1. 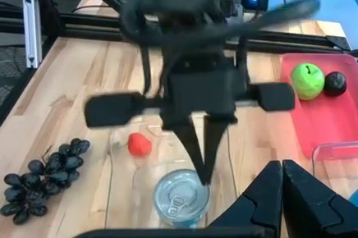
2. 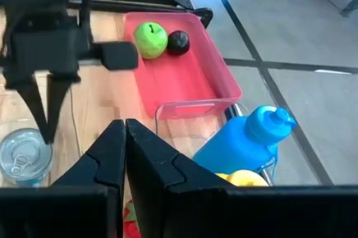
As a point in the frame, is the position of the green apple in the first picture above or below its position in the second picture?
below

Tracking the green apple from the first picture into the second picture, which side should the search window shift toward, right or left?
left

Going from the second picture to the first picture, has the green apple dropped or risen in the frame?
dropped

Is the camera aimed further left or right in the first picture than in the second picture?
left

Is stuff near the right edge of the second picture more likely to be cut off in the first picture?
yes

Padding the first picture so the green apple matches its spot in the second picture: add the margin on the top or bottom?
bottom

